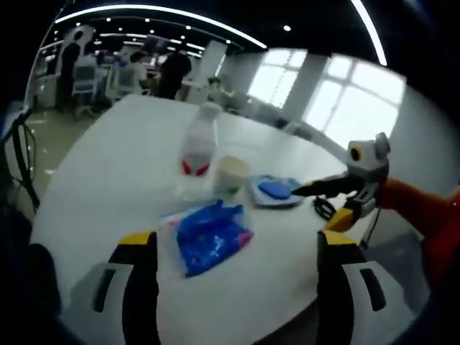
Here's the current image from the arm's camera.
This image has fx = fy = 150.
Do you know how wide the bottle is?

2.0 inches

What is the depth value of the round white worktop?

8.5 inches

